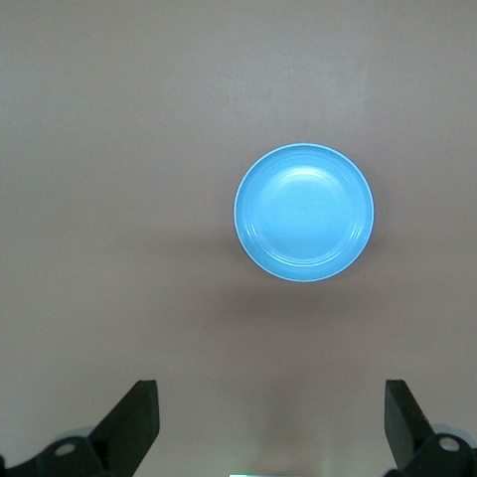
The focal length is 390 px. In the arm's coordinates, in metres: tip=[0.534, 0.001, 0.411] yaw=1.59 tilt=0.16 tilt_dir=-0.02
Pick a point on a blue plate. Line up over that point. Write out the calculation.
Blue plate: pixel (304, 203)
Where the gripper would land: (291, 215)
Gap right in the image ≈ 0.019 m
Gap up in the image ≈ 0.018 m
Image right, in the arm's axes = (cos(yaw), sin(yaw)) = (cos(1.59), sin(1.59)) = (-0.019, 1.000)
Image up, in the arm's axes = (-sin(yaw), cos(yaw)) = (-1.000, -0.019)
Move = gap right · image right + gap up · image up = 0.019 · (-0.019, 1.000) + 0.018 · (-1.000, -0.019) = (-0.018, 0.019) m
Goal = tip + move = (0.534, 0.001) + (-0.018, 0.019) = (0.516, 0.020) m
Length of the move = √((-0.018)² + 0.019²) = 0.026 m
Lined up already (within 0.02 m)? 0.026 ≥ 0.02, so no
